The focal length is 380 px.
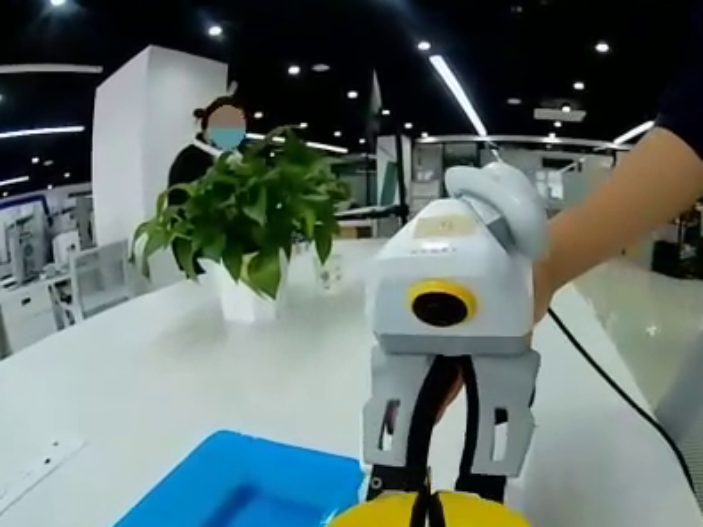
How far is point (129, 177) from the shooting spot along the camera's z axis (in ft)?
9.298

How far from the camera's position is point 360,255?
134.6 centimetres

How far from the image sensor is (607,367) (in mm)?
373

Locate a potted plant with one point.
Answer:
(248, 223)

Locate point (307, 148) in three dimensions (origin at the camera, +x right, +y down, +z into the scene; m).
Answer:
(-0.085, -0.207, 0.656)

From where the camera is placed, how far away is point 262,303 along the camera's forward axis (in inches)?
26.38

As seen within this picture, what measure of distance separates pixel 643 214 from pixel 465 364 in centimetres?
17.6

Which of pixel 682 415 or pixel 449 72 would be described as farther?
pixel 449 72

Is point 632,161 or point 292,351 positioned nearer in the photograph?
point 632,161

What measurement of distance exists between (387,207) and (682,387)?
1.820 metres

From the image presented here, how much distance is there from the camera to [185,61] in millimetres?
2966

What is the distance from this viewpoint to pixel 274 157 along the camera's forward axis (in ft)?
2.142

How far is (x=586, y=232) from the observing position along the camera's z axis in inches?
8.57

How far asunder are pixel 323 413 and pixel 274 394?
77mm

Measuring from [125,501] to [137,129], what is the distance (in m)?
3.305

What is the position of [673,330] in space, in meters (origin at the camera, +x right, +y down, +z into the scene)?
(2.704, 0.467, 2.295)

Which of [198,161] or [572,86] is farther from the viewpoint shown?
[572,86]

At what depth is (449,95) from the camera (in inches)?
192.67
